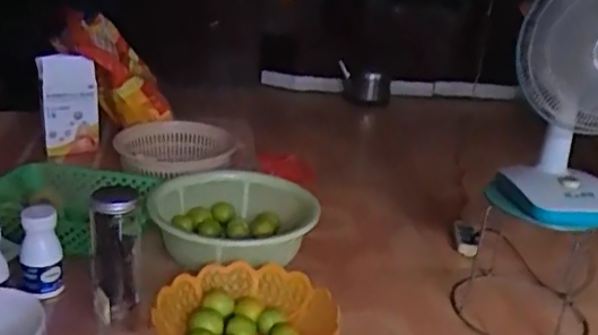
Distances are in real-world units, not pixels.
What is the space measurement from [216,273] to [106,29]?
68.8 cm

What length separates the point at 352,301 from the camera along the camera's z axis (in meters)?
1.48

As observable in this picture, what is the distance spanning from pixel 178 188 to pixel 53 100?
353 millimetres

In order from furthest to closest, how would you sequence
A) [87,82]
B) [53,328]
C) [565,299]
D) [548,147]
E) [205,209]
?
[565,299] → [548,147] → [87,82] → [205,209] → [53,328]

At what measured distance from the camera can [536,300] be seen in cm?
160.0

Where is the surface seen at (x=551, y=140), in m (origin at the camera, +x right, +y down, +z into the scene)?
(0.563, -0.059, 1.454)

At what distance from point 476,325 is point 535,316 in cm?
14.5

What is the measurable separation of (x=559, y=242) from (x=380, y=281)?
0.53 m

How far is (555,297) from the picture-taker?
1612 millimetres

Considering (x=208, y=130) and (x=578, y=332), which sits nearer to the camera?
(x=208, y=130)

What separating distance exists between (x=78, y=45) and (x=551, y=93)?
3.102ft

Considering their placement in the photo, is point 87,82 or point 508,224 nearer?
point 87,82

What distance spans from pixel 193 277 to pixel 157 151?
510mm

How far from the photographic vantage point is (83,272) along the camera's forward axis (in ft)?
2.79

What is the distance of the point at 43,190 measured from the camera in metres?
1.03

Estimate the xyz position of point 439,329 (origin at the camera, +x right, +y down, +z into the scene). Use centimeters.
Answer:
(32.8, 38.0, 152.6)

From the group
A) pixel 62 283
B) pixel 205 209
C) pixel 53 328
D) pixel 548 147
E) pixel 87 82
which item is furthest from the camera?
pixel 548 147

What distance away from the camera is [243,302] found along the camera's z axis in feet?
2.53

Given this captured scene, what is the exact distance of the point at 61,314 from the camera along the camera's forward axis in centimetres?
77.3

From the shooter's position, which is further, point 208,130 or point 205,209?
point 208,130

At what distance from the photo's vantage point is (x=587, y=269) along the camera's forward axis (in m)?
1.74

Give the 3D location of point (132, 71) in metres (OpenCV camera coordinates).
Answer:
(-0.314, -0.181, 1.231)

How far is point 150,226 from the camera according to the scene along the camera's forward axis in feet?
3.03
